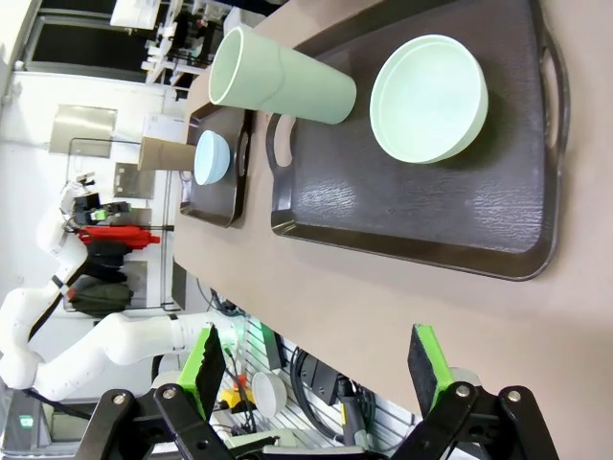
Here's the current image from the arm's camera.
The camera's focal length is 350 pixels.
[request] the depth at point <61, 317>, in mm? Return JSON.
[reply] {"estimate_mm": 3375}
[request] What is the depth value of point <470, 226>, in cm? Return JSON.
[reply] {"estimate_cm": 28.4}
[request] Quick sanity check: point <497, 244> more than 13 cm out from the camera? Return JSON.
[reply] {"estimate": true}
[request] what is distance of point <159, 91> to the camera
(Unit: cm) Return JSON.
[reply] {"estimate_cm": 361.5}
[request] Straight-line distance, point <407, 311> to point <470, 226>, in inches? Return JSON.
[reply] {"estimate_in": 4.4}
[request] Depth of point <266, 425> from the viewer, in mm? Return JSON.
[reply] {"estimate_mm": 855}
